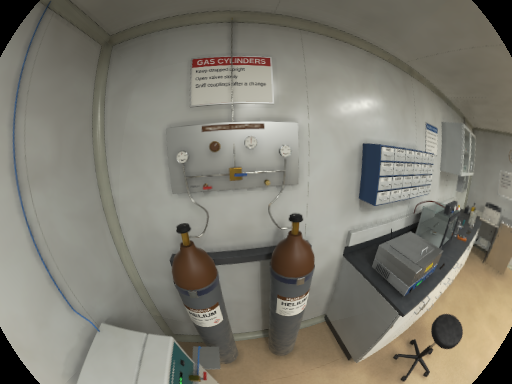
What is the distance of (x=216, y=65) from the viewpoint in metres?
0.690

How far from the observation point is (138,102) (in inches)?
26.45

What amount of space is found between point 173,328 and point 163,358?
107.9 cm

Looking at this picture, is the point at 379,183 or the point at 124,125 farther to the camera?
the point at 379,183

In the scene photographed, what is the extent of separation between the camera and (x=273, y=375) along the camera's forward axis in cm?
82.8

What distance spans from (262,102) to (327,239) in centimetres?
93.2

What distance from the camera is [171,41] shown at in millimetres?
605

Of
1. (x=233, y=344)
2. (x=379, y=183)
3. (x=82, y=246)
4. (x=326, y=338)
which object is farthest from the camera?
(x=326, y=338)

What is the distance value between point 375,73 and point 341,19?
472 millimetres

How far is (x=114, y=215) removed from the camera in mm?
787

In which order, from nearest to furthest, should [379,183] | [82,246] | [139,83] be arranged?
[82,246], [139,83], [379,183]

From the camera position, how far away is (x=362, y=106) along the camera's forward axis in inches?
34.48

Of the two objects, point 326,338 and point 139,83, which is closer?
point 139,83

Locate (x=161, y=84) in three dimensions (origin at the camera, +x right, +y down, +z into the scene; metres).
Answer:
(-0.477, -0.543, 0.672)

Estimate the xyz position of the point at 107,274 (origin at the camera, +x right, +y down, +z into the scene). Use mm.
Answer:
(-828, 460, 643)

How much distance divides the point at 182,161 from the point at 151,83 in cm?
46.5

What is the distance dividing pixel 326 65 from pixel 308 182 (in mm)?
719

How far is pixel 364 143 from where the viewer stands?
3.023 feet

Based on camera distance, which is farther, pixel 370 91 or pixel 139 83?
pixel 370 91

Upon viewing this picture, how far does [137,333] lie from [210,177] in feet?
2.649

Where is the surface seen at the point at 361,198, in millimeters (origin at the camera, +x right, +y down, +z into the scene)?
(697, 43, 1006)

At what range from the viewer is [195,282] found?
0.654 m

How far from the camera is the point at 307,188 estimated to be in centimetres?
95.1
